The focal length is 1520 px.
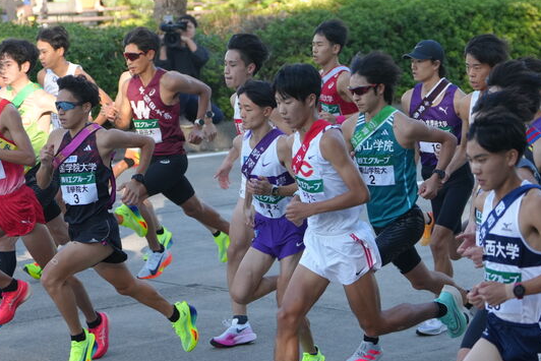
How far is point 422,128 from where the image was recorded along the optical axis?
804 cm

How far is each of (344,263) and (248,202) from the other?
1.41 m

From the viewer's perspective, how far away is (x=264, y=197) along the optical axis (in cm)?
795

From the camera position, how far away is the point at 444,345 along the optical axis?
8.56 m

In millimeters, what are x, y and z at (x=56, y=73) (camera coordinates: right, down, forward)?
(-1457, -729, 10461)

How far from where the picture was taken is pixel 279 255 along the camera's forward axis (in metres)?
7.96

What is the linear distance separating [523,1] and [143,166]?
12286 millimetres

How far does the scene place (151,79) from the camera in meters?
10.1

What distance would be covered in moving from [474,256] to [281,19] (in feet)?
43.4

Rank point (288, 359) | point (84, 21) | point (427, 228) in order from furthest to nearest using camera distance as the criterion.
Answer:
point (84, 21)
point (427, 228)
point (288, 359)

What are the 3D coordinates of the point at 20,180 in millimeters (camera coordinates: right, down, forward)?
(-1451, -1, 8958)

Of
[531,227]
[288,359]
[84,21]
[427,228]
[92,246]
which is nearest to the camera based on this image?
[531,227]

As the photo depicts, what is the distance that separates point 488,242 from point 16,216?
13.2 ft

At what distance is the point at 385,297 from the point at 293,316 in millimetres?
3162

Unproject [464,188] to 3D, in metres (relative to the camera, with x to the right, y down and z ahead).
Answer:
(1.12, 0.05, 8.77)

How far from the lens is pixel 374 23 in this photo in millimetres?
18750

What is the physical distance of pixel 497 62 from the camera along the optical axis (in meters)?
8.26

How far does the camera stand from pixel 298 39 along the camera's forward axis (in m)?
18.1

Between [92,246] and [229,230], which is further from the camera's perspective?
[229,230]

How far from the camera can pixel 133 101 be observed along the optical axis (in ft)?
33.2

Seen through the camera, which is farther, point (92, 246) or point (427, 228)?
point (427, 228)

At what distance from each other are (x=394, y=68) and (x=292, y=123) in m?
1.02

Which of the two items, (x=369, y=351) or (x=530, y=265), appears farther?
(x=369, y=351)
